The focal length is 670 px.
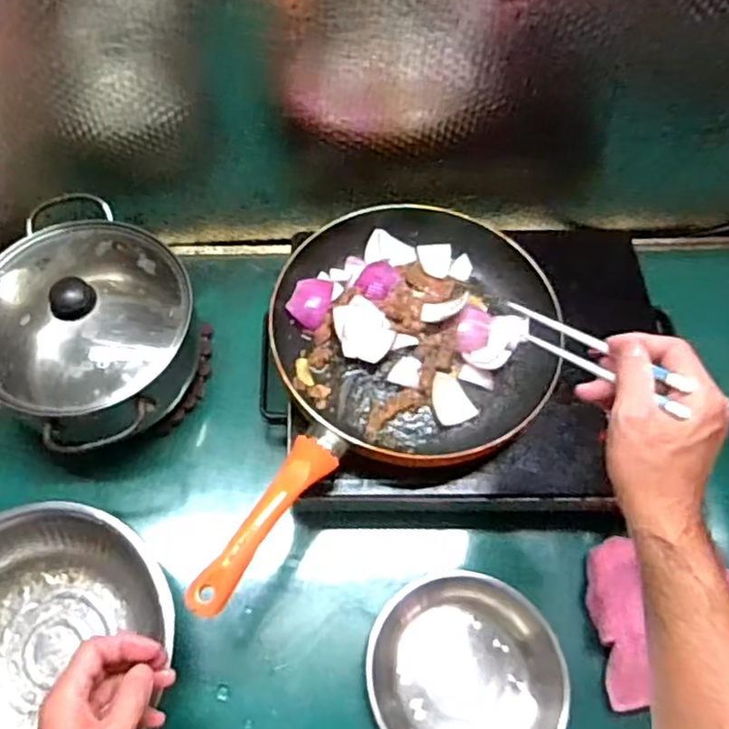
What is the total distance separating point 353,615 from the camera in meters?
0.64

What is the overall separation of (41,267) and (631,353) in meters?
0.57

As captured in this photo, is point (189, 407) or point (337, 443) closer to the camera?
point (337, 443)

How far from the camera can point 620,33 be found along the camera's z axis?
63.1 centimetres

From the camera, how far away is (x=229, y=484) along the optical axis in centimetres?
69.6

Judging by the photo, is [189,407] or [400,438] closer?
[400,438]

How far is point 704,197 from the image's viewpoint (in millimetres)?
862

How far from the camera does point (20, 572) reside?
24.69 inches

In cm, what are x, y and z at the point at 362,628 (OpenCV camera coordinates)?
(-0.4, 24.8, 63.6)

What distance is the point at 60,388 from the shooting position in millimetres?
722

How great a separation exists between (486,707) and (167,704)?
289 millimetres

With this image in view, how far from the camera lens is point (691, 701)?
1.312 feet

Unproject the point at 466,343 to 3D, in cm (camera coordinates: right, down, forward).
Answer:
(10.1, -2.2, 68.9)

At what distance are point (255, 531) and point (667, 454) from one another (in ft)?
0.99

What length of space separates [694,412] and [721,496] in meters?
0.44

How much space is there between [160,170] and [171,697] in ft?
1.90

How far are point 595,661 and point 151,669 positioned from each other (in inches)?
16.37

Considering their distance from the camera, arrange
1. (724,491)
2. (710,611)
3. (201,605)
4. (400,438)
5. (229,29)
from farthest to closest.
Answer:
(724,491), (229,29), (400,438), (201,605), (710,611)

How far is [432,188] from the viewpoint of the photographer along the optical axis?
0.79 m

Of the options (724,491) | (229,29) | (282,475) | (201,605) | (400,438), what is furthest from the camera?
(724,491)

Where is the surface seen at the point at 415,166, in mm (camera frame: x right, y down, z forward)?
(56, -224, 755)

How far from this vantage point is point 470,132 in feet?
2.35

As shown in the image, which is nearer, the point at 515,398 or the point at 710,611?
the point at 710,611
